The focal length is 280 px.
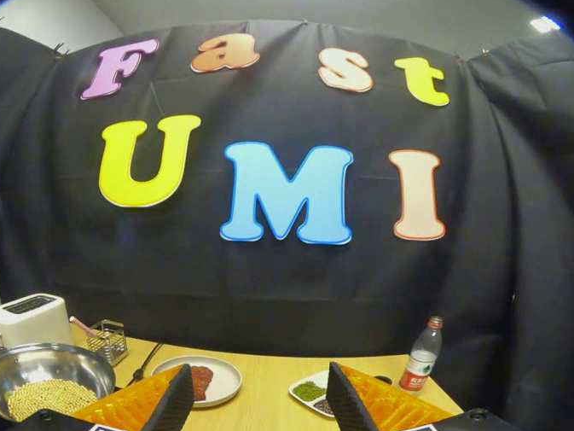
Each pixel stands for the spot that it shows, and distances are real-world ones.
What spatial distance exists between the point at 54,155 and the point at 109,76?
39.2 cm

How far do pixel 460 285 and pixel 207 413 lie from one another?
82.0 cm

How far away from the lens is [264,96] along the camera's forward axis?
77.6 centimetres

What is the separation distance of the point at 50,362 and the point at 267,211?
2.176 feet

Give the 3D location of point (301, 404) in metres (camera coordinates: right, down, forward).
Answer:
(0.041, 0.435, 0.433)

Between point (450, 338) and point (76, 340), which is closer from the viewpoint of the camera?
point (76, 340)

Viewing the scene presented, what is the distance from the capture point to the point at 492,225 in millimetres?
731

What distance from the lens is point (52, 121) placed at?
2.184 feet

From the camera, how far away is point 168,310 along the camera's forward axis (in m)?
0.702

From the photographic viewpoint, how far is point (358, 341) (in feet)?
2.335

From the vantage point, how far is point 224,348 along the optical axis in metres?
0.700

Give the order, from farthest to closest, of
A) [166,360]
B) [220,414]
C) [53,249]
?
[53,249], [166,360], [220,414]

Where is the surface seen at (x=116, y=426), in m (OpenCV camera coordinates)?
(-0.062, 0.085, 0.055)

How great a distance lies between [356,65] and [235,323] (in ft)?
3.408

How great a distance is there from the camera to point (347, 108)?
0.782m

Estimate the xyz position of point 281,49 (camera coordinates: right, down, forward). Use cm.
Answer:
(-0.3, -67.1, 80.2)

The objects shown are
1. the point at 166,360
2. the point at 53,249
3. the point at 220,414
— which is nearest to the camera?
the point at 220,414

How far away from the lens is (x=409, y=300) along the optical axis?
728 millimetres

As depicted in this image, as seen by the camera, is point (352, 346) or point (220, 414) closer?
point (220, 414)

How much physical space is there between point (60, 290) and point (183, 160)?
2.113ft

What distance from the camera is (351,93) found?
0.789m

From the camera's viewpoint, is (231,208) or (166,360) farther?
(231,208)

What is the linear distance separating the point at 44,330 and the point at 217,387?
0.439m
